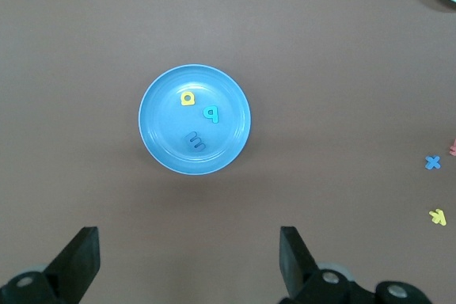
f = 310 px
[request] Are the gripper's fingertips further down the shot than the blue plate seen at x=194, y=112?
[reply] Yep
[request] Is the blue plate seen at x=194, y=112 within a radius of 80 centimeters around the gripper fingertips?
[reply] Yep
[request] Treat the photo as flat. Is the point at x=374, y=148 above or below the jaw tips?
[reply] Above
